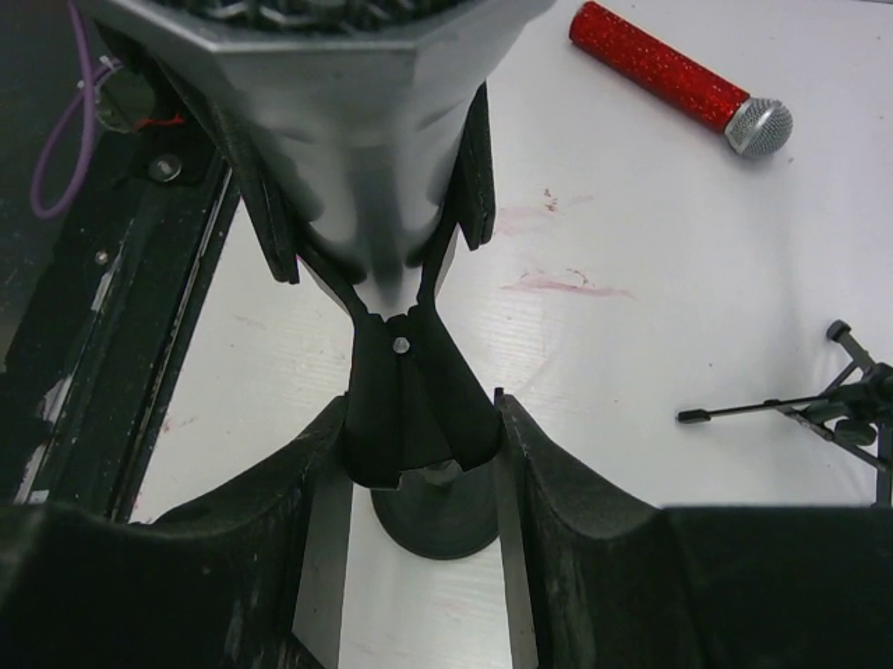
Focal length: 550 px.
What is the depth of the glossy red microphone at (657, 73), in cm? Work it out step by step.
Real size ≈ 22.9 cm
Edges: (571, 27), (785, 142)
Size in pixels = √((785 − 571)² + (142 − 27)²) = 243 px
Distance from the camera = focal length × real size ÷ size in pixels = 550 × 22.9 ÷ 243 = 51.8 cm
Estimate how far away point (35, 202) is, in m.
0.501
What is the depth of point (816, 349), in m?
0.450
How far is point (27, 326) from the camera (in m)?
0.459
